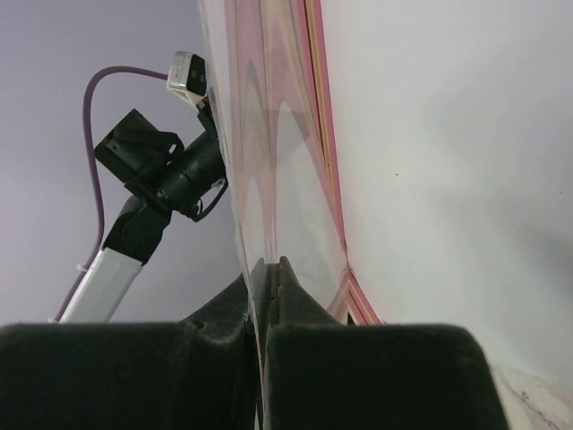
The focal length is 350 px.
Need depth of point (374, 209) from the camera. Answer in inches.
12.0

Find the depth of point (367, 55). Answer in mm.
239

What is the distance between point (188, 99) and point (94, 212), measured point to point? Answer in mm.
462

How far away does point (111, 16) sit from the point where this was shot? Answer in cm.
61.1

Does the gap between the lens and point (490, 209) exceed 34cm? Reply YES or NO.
NO

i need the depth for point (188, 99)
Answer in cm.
39.8

